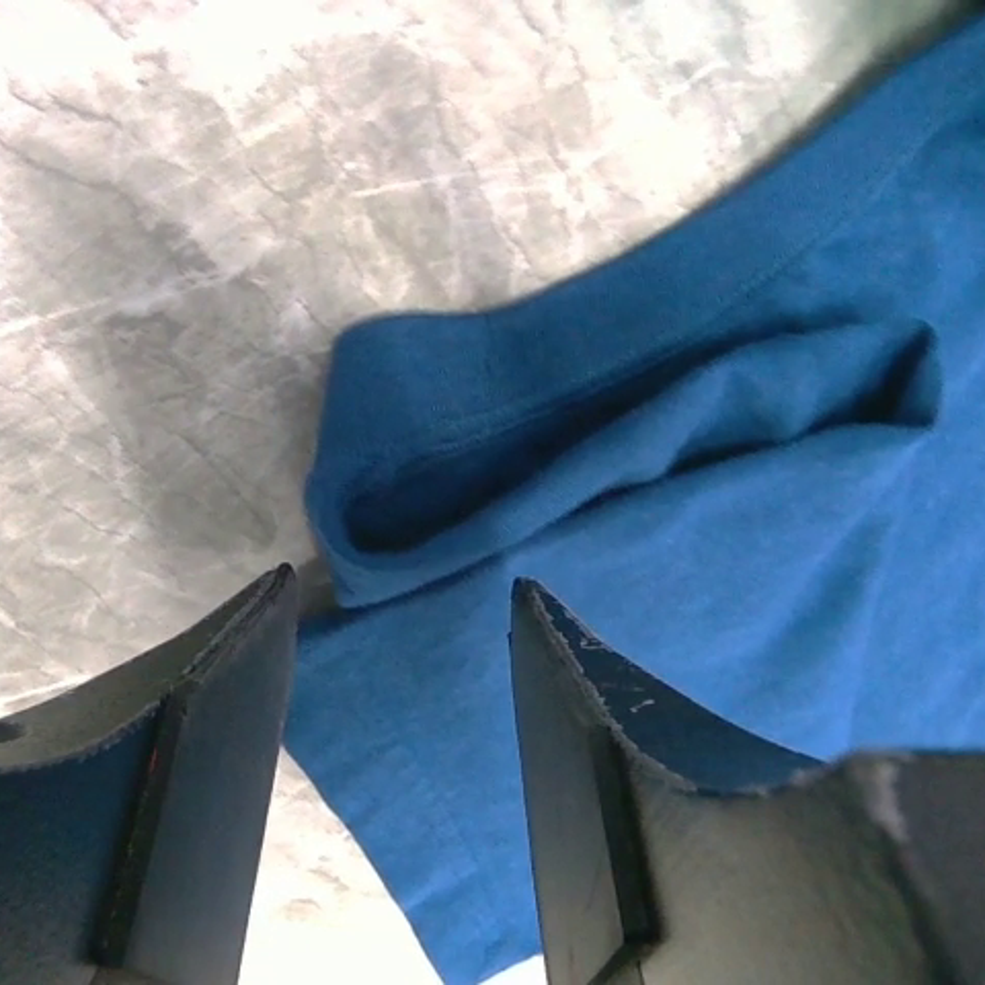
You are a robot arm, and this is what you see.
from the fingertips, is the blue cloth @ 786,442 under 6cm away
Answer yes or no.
No
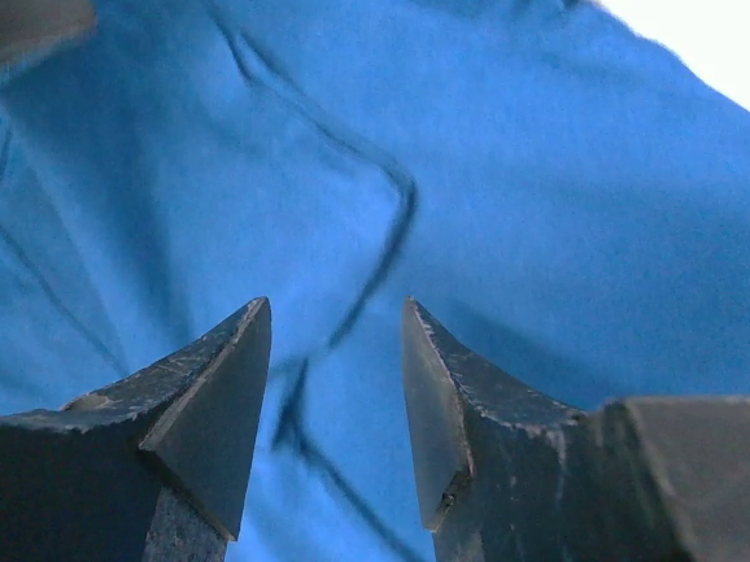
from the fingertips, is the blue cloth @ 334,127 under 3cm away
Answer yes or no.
No
